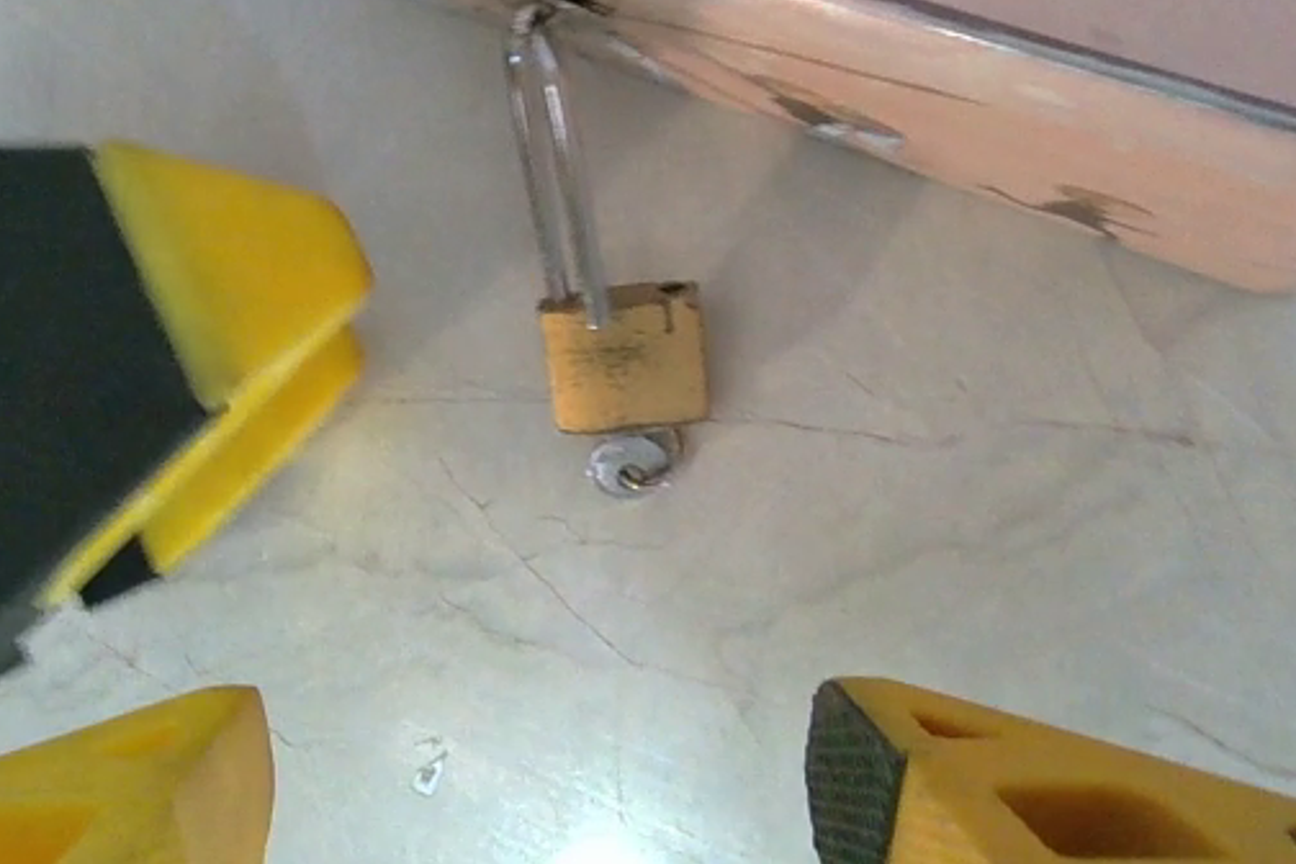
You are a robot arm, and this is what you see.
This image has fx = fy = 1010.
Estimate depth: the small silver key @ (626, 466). 204 mm
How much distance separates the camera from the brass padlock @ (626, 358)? 187 mm
